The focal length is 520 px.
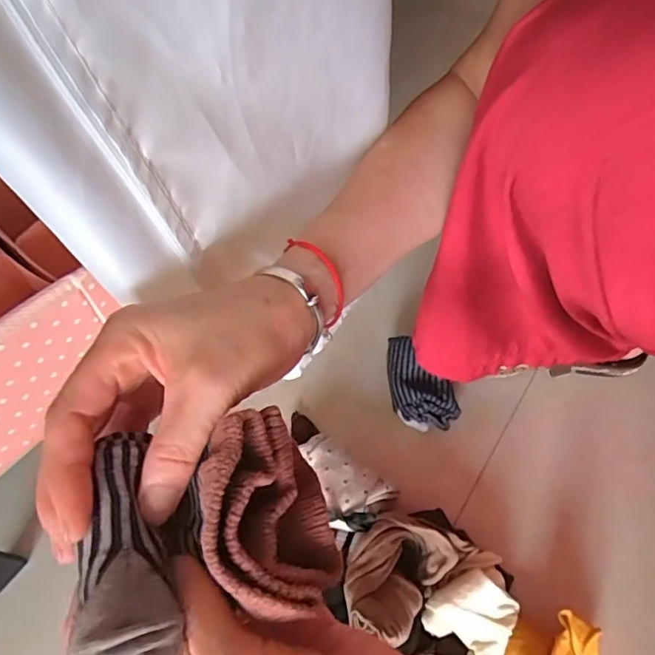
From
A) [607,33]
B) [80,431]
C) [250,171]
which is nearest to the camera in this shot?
[607,33]

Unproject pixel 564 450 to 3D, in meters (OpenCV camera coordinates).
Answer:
(0.244, 0.125, 0.525)

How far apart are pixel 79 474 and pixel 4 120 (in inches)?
5.02

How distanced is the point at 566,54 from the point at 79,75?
16.8 cm

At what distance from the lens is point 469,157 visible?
25.1 centimetres

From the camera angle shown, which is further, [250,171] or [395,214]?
[395,214]

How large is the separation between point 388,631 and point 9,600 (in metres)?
0.313

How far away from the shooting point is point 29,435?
1.179 feet

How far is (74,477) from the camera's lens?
0.206 m

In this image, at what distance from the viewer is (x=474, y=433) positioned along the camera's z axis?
20.77 inches

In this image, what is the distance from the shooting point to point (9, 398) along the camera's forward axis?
32.9cm

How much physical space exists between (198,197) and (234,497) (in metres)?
0.134

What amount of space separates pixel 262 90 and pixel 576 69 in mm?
130

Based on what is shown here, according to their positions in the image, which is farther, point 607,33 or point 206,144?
point 206,144

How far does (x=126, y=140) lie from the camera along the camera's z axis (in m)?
0.194

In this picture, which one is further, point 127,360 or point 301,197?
point 301,197

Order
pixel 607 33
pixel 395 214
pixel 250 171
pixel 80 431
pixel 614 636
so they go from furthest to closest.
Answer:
pixel 614 636 > pixel 395 214 > pixel 250 171 > pixel 80 431 > pixel 607 33

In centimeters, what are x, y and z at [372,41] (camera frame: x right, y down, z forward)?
(2.3, -14.2, 25.2)

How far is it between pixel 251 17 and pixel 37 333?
0.221 m

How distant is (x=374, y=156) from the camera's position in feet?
1.006

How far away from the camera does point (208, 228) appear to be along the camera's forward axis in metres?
0.259

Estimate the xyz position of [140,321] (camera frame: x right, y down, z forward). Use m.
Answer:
(-0.079, -0.003, 0.227)

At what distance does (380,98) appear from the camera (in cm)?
29.5
